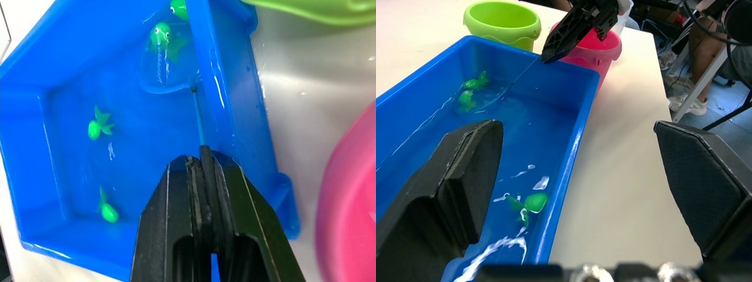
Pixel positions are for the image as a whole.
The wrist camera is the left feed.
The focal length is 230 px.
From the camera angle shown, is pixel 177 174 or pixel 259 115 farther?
pixel 259 115

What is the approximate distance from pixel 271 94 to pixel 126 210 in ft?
0.57

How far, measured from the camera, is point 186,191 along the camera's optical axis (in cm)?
6.5

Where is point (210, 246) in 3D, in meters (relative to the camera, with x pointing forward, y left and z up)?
(0.061, -0.006, -0.029)

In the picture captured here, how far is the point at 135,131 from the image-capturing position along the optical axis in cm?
20.5

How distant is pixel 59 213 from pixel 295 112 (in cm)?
28.1

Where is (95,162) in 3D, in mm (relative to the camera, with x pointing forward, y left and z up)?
(257, 103, -27)

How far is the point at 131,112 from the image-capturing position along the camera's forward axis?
20.5cm

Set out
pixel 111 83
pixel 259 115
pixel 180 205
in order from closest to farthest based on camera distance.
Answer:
pixel 180 205 < pixel 259 115 < pixel 111 83

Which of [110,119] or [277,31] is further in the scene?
[110,119]

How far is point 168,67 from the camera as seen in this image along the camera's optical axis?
6.55 inches

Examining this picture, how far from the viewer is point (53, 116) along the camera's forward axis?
289 millimetres

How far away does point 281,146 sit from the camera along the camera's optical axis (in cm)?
15.0

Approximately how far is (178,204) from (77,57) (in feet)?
0.65

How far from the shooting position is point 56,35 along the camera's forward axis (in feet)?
0.57

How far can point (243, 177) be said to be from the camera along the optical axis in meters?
0.07

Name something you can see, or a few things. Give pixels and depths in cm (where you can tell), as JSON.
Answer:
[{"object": "net", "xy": [167, 71]}, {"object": "green fish", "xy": [159, 36], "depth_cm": 16.5}]
